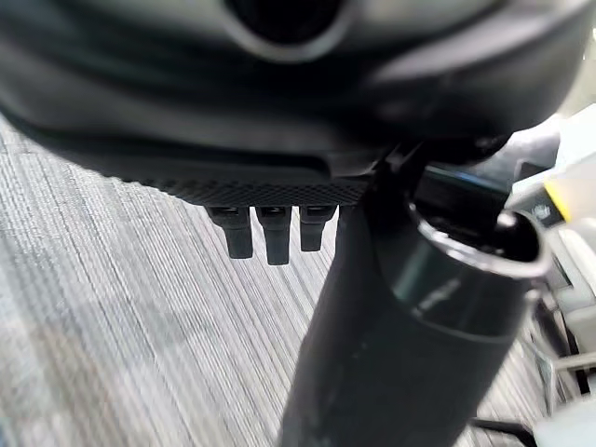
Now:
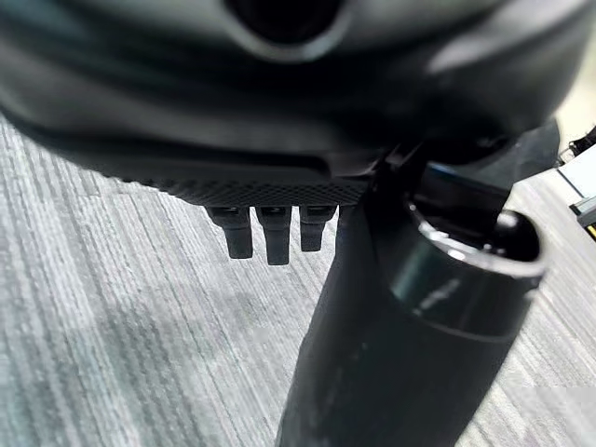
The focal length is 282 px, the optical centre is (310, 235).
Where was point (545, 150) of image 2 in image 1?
on the gripper
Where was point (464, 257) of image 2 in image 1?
on the gripper
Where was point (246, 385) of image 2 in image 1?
[120, 291]
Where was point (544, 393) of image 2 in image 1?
hidden
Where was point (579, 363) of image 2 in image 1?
hidden
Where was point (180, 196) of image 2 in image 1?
on the gripper
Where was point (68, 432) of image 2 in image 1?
out of view
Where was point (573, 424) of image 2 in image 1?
hidden
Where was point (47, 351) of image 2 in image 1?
out of view
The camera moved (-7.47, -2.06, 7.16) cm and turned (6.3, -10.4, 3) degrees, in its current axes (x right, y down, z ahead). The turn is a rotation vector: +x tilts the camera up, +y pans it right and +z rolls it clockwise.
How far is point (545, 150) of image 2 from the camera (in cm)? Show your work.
Same point in image 1: it moves with the camera, so can't triangulate
Depth by eye ≈ 5.7 cm
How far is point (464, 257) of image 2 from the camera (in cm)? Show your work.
Same point in image 1: it moves with the camera, so can't triangulate
Depth by eye ≈ 5.0 cm
